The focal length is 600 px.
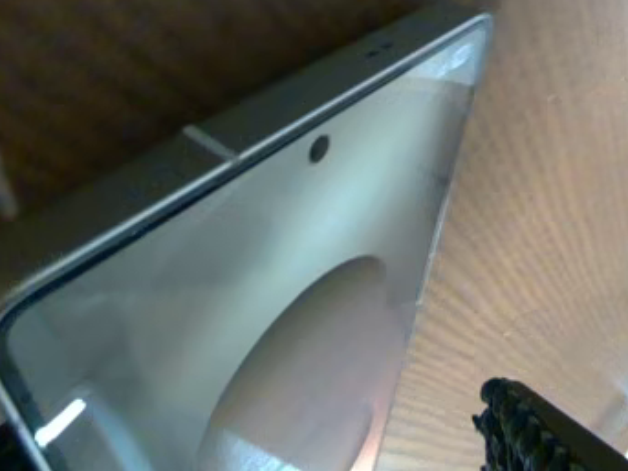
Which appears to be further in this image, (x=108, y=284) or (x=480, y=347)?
(x=480, y=347)

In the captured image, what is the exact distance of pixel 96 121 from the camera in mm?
68

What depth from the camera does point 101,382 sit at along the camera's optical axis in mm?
67

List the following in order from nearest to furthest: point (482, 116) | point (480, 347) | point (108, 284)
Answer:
1. point (108, 284)
2. point (482, 116)
3. point (480, 347)

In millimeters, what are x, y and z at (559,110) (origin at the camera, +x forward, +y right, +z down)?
(134, 55, -28)

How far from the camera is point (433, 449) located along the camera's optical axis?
0.241 m

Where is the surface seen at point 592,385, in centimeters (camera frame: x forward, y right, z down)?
(36.7, 16.8, 9.0)

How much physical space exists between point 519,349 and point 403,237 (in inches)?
5.38

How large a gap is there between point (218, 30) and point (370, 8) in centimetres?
2.4

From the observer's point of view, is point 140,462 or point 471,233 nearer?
point 140,462

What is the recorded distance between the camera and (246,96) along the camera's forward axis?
0.079 metres

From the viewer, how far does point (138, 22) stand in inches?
2.51

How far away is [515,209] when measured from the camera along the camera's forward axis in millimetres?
152

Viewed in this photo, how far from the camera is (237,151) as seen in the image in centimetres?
6.8

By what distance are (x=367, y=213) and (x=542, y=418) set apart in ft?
0.125

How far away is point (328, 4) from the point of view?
3.05 inches

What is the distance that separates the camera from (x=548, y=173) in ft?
0.489

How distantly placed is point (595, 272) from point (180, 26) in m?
0.204

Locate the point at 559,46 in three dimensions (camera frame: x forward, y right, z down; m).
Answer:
(0.118, 0.049, -0.038)

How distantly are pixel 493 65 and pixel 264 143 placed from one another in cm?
5.9

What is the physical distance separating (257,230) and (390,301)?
0.054 metres

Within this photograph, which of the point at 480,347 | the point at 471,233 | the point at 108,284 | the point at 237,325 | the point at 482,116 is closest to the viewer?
the point at 108,284
